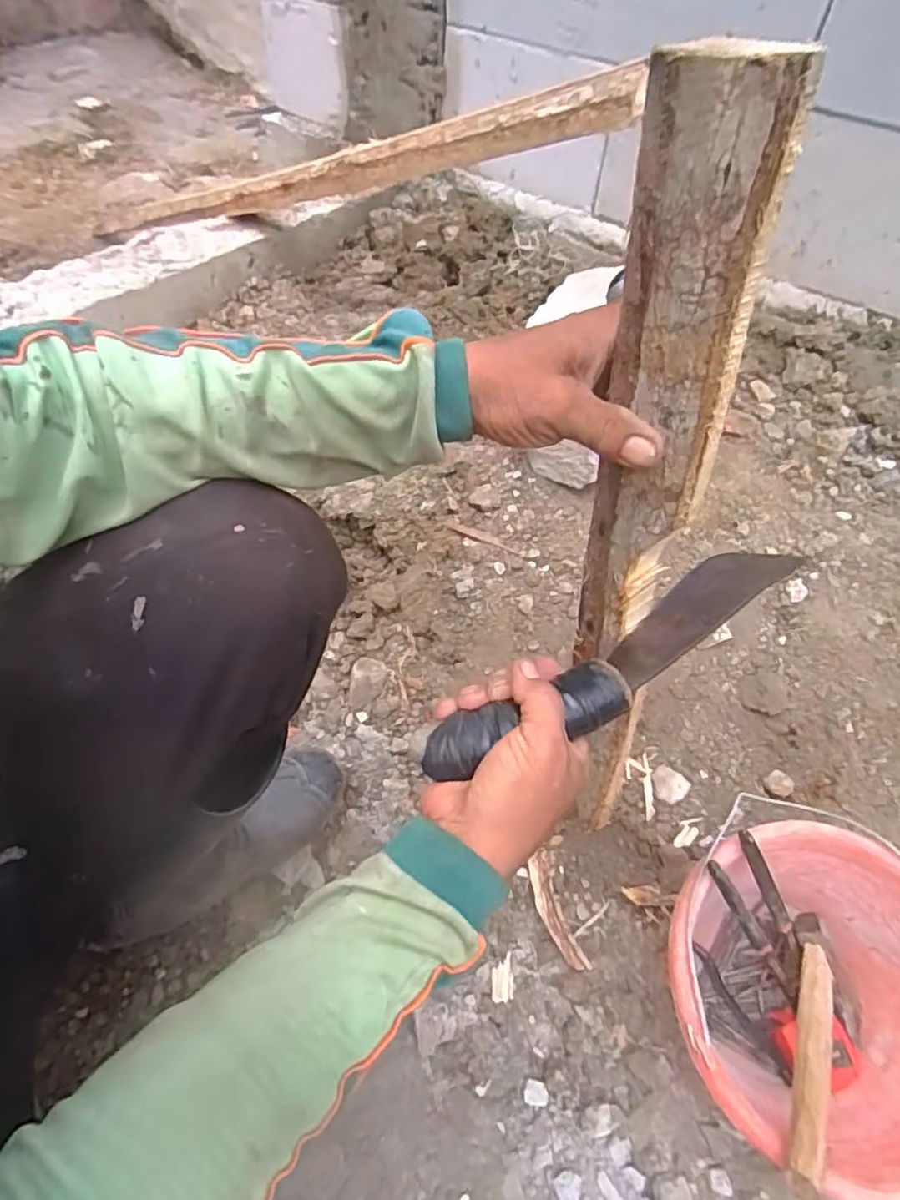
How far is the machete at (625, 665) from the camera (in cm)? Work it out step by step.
Opposite edges: (433, 780), (801, 557)
Real size ≈ 29.0 cm
Size in pixels = √((801 − 433)² + (780 − 557)²) = 430 px
Focal length ≈ 630 px
Depth = focal length × real size / size in pixels = 630 × 29.0 / 430 = 42.5 cm
